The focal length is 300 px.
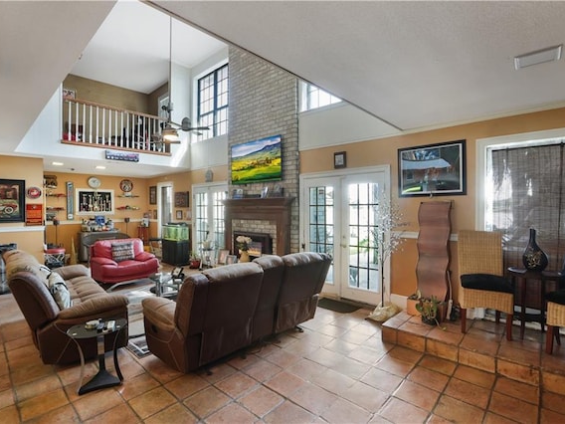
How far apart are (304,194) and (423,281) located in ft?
7.73

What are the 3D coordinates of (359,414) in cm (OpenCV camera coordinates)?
(56, 148, 222)

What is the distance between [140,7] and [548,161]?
677 centimetres

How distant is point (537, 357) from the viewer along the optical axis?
9.07 feet

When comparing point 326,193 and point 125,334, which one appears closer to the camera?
point 125,334

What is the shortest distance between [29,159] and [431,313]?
731cm

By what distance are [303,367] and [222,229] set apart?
4.84 m

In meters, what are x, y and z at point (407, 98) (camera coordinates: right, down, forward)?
(1.22, -1.12, 3.00)

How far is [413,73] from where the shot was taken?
2438 millimetres

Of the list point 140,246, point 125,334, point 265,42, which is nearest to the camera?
point 265,42

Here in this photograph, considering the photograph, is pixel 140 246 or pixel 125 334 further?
pixel 140 246

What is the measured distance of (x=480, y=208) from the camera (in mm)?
3691

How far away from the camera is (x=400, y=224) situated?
427 centimetres

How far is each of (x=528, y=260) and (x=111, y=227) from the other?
9248mm

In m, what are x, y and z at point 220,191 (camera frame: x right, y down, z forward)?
(-1.50, -0.48, 7.12)

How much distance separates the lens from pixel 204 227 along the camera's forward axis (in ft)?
25.1

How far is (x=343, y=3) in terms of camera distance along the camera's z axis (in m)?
1.59

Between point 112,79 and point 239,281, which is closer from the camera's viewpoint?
point 239,281

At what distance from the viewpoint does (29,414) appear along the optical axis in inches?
83.8

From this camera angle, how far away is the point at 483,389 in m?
2.57

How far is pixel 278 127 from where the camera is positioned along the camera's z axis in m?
5.79

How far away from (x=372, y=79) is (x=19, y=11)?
2383mm

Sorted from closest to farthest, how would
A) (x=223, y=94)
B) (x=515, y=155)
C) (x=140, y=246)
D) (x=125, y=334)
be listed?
(x=125, y=334) → (x=515, y=155) → (x=140, y=246) → (x=223, y=94)
